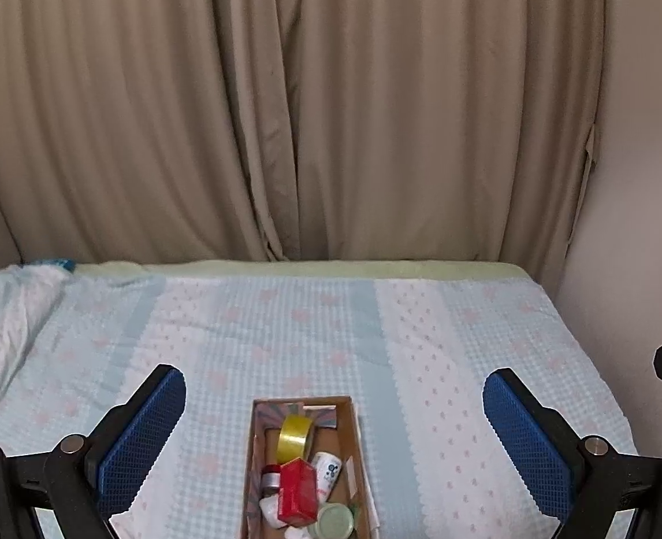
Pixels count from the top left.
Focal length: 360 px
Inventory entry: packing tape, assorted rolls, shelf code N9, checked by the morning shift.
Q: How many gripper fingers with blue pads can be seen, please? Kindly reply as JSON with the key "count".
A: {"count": 2}
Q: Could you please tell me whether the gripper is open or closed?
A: It is open
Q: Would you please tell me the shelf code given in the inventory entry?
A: N9
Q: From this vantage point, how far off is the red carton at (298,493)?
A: The distance from the camera to the red carton at (298,493) is 0.490m.
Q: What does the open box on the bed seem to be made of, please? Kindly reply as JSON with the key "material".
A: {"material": "cardboard"}
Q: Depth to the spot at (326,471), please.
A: Looking through the camera, the spot at (326,471) is about 0.545m away.
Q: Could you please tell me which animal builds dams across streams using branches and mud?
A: The beaver
